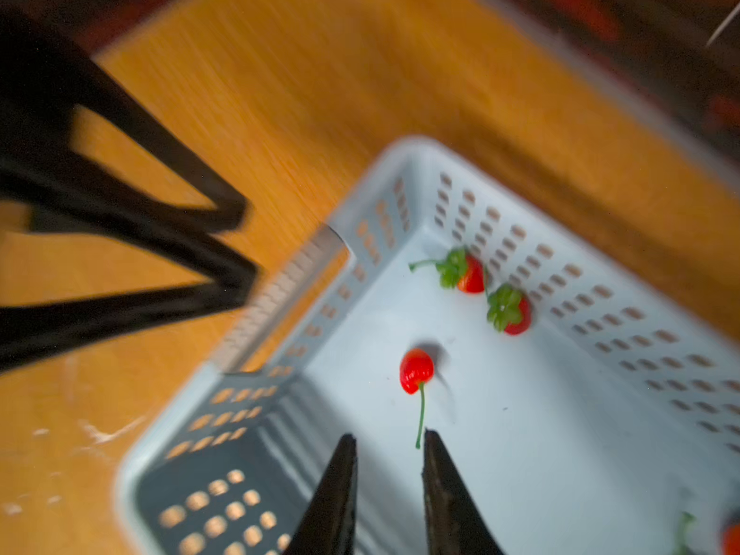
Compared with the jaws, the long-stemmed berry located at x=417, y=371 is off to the right.
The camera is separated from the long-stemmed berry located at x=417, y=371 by 0.203 metres.
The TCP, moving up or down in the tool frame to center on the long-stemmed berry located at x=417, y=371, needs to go 0.057 metres down.
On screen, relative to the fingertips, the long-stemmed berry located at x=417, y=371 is higher.
